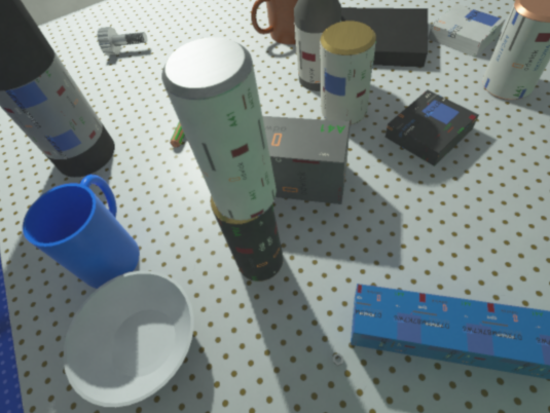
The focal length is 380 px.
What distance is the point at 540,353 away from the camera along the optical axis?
31.7 cm

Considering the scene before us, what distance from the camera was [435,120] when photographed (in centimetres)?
49.0

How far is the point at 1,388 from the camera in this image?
1316 millimetres

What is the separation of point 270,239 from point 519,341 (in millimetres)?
228

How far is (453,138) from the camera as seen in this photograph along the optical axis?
1.545 ft

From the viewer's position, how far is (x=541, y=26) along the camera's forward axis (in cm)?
43.9

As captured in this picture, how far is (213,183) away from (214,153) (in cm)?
3.7

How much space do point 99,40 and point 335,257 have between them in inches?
22.18

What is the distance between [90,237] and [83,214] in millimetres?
74

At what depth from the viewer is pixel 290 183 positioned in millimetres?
451

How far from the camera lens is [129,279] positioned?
1.327 feet

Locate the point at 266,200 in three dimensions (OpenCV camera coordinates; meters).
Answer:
(-0.007, -0.005, 0.301)

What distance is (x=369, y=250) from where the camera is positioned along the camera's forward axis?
0.431 meters

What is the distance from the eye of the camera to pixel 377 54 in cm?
58.7

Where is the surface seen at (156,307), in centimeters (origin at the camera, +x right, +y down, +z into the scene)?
(-12.8, 11.0, 41.4)

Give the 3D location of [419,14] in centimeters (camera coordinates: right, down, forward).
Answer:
(23.8, -31.5, 62.1)

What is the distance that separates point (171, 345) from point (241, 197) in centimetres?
20.3

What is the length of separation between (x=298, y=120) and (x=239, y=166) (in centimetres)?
21.0
